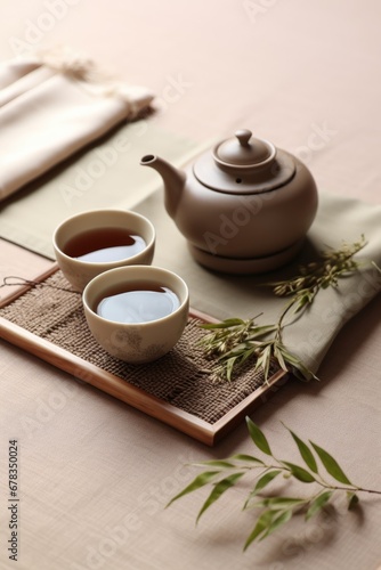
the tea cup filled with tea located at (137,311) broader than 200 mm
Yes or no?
No.
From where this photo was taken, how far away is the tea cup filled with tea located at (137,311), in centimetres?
104.1 cm.
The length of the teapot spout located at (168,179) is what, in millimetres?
55 mm.
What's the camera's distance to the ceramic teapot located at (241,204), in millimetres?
1114 mm.
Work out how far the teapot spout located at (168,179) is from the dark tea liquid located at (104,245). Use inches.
3.2 in.
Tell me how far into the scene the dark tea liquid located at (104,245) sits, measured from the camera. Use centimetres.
112.2 cm.
